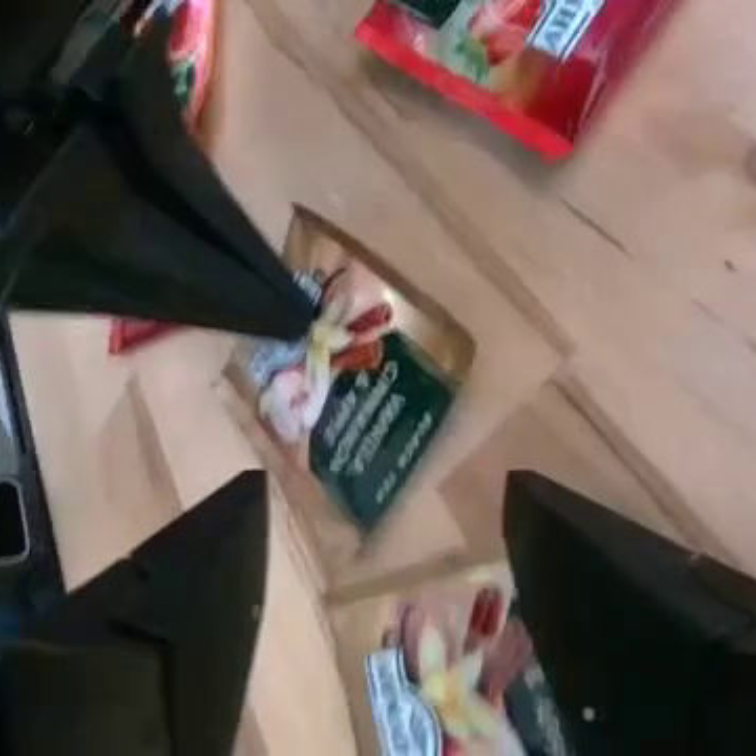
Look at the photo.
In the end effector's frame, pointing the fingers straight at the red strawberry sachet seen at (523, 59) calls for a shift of 1 inch right and 3 inches up.
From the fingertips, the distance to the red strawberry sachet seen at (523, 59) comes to 4 inches.
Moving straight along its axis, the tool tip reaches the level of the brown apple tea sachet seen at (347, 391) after 2 inches.
